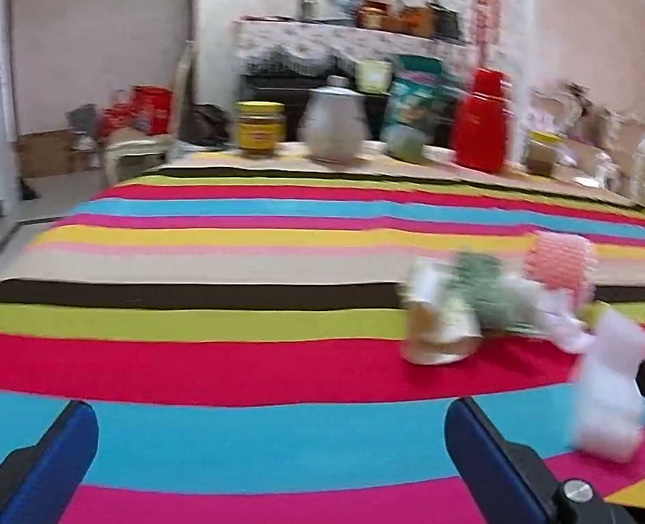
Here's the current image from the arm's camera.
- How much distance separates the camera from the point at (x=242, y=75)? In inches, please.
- 91.3 in.
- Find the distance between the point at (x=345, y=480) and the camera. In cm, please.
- 20.9 cm.
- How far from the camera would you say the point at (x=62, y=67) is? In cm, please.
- 310.9 cm.
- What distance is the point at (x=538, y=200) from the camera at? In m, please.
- 0.749 m.
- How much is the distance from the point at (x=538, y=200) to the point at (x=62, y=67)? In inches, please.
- 159.3 in.
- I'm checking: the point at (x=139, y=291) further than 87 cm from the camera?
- No.
